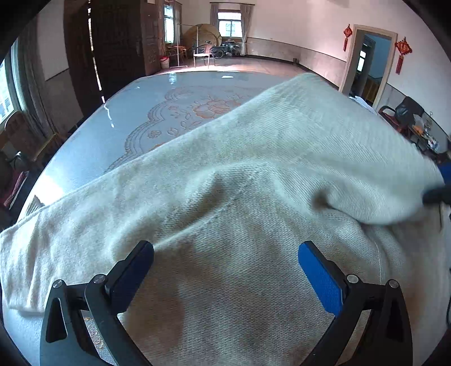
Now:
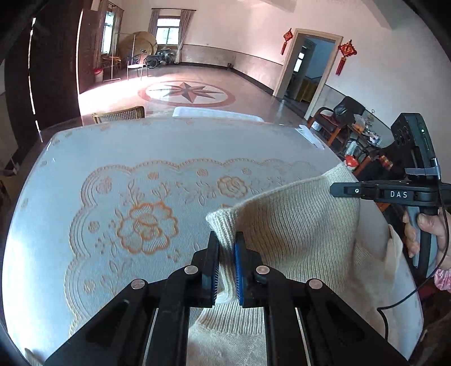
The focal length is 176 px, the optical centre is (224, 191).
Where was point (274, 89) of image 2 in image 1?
[340, 86]
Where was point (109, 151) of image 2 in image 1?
[191, 81]
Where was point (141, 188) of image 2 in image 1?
[218, 94]
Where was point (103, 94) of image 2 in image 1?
hidden
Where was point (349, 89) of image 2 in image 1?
[409, 90]
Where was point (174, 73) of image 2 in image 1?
[241, 64]
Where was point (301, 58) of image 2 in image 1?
[363, 56]
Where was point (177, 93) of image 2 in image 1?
hidden
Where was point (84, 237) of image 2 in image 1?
[163, 112]
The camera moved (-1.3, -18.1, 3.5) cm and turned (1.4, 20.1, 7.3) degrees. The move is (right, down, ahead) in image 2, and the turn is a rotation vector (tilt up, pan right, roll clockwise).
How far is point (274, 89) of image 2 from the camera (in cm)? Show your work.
Match in image 1: (340, 86)
Lens distortion: too large to triangulate
Estimated depth: about 427.0 cm
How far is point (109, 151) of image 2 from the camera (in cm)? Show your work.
Match in image 1: (191, 81)
Lens distortion: too large to triangulate
Estimated depth: about 31.1 cm
